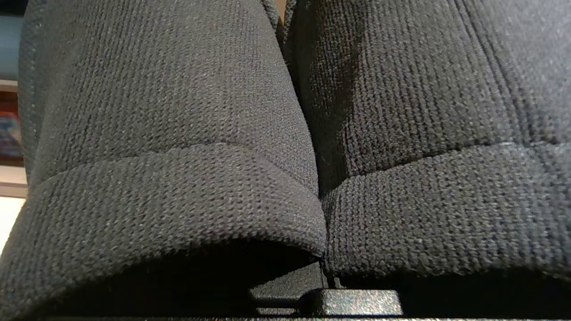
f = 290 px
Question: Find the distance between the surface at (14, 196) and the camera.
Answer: 96.8 centimetres.

